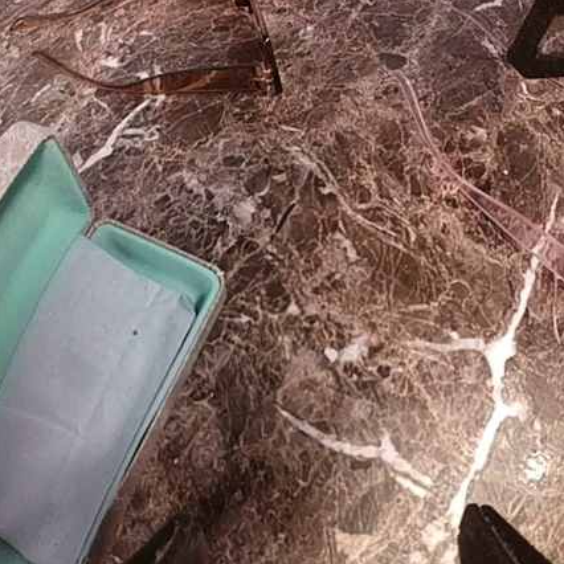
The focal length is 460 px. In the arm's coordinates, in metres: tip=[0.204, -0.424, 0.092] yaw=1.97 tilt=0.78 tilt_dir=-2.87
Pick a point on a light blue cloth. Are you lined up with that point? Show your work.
Light blue cloth: at (103, 336)
Spot straight below the gripper: (308, 499)
Gap right in the picture: about -0.086 m
Gap up in the picture: about 0.062 m
Picture right, in the arm's axes = (cos(yaw), sin(yaw)) = (cos(1.97), sin(1.97)) = (-0.389, 0.921)
Picture up, in the arm's axes = (-sin(yaw), cos(yaw)) = (-0.921, -0.389)
Move = gap right * picture right + gap up * picture up = -0.086 * (-0.389, 0.921) + 0.062 * (-0.921, -0.389) = (-0.024, -0.103) m
Goal = tip + move = (0.204, -0.424) + (-0.024, -0.103) = (0.180, -0.527) m
Distance to move = sqrt((-0.024)^2 + (-0.103)^2) = 0.106 m
Lined up (within 0.02 m)? 0.106 >= 0.02, so no
